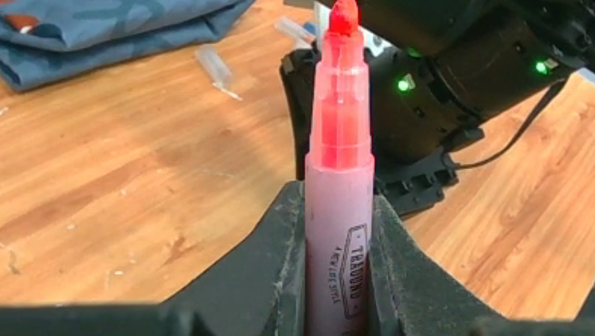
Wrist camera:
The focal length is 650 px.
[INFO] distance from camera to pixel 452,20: 23.9 cm
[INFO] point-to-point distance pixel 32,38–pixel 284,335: 40.2 cm
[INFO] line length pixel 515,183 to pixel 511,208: 3.5 cm
